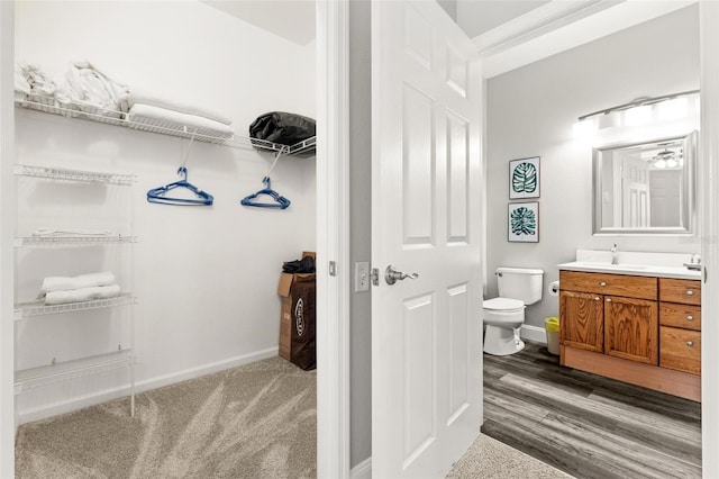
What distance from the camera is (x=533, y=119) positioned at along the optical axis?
3521mm

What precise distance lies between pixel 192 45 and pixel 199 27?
152 mm

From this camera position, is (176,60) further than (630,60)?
No

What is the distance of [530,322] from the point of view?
11.6 feet

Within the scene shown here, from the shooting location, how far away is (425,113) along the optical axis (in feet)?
4.46

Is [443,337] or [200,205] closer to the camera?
[443,337]

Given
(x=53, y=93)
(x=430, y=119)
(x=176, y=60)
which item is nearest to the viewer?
(x=430, y=119)

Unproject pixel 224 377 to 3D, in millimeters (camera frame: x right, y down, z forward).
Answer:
(-992, 1009, 2576)

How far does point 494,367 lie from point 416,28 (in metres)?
2.52

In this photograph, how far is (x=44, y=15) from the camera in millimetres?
2002

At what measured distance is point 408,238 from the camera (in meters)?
1.27

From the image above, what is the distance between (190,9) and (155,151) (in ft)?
3.50

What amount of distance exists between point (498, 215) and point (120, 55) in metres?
3.55

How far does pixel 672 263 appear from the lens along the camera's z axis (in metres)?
2.71

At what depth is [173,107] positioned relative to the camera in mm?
2186

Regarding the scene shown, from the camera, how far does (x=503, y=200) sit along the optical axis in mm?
3770

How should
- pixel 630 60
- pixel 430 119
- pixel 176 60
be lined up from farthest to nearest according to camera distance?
pixel 630 60 → pixel 176 60 → pixel 430 119

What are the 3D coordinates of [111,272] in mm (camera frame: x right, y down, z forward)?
(-1585, 212, 2248)

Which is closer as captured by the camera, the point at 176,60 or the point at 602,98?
the point at 176,60

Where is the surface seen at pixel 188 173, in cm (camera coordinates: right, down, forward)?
(-125, -48, 256)

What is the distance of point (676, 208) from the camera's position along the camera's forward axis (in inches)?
108

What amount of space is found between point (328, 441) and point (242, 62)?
275cm

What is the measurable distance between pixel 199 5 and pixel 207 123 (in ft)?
3.23
